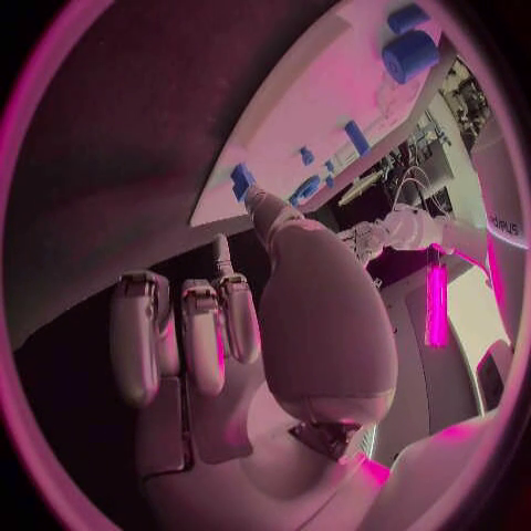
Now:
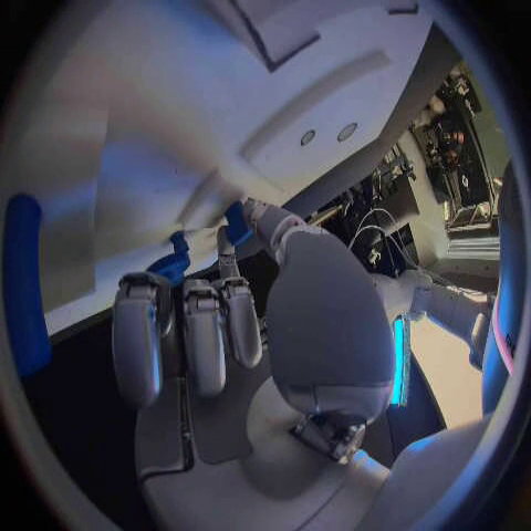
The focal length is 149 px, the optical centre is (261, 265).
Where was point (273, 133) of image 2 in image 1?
[370, 130]
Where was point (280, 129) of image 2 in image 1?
[372, 129]
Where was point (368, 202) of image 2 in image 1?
[406, 165]
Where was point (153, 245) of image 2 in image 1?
[317, 167]
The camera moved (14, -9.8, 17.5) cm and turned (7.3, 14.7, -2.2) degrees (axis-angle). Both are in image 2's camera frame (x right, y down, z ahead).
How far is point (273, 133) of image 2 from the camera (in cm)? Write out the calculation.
In image 1: (370, 130)
Lens distortion: too large to triangulate
Estimated depth ≈ 7.4 cm
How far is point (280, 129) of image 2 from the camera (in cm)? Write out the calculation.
In image 1: (372, 129)
Lens distortion: too large to triangulate
Estimated depth ≈ 7.3 cm
